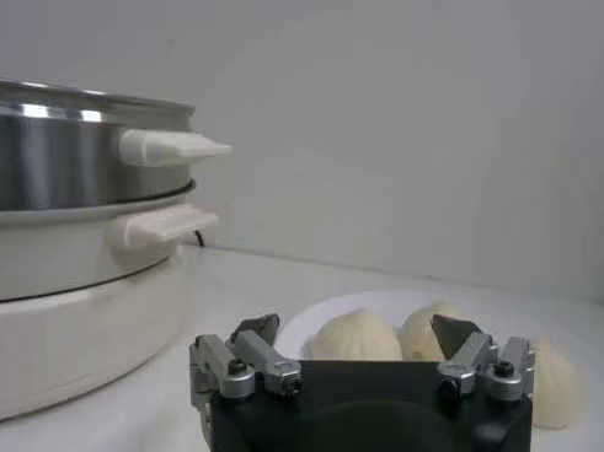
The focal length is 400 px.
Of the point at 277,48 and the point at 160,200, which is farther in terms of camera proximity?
the point at 277,48

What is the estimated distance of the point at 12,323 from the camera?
0.879 feet

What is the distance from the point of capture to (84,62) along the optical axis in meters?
0.696

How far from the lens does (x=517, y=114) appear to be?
528mm

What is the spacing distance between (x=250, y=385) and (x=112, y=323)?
0.698ft

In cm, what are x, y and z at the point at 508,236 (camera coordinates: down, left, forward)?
(1.5, -30.4, 56.6)

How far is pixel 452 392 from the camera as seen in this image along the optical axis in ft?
0.456

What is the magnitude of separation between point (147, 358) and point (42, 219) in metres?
0.155

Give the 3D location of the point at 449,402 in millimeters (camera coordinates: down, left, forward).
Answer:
(62, -52, 136)

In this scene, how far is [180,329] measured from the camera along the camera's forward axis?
16.74 inches

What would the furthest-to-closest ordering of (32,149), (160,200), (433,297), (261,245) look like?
(261,245), (433,297), (160,200), (32,149)

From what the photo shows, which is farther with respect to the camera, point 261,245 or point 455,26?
point 261,245

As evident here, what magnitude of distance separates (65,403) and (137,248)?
131 millimetres

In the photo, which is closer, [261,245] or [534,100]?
[534,100]

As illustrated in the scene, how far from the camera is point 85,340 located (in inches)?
11.77

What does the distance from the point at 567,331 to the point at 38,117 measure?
1.822 ft

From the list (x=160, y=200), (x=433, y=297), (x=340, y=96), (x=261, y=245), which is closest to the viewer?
(x=160, y=200)

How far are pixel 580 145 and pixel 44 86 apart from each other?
23.31 inches

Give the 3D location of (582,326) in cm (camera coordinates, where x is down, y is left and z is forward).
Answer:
(12.8, -35.8, 48.1)

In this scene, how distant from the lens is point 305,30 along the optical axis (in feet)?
1.943

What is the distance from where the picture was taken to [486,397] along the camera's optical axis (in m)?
0.138

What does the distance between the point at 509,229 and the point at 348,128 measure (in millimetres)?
280

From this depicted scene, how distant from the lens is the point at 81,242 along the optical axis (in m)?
0.283
